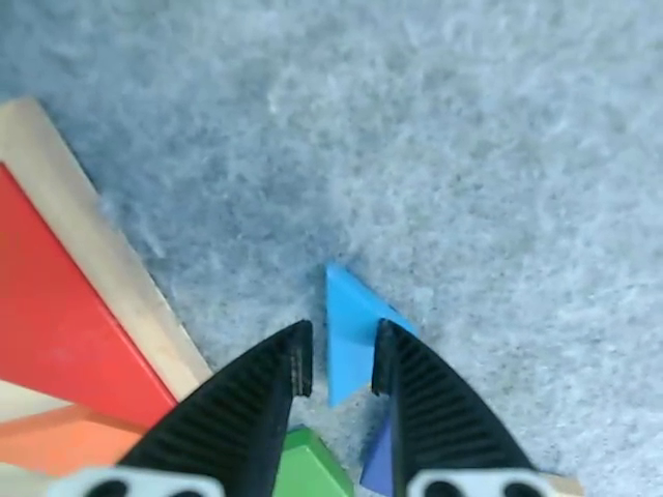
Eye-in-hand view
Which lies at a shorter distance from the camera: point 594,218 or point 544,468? point 594,218
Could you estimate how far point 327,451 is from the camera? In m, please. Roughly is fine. 0.16 meters
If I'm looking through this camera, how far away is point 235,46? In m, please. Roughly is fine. 0.10 meters
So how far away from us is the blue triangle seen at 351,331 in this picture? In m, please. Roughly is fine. 0.13 meters
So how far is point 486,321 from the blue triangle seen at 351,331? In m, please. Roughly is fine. 0.04 meters
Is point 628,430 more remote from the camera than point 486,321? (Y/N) Y
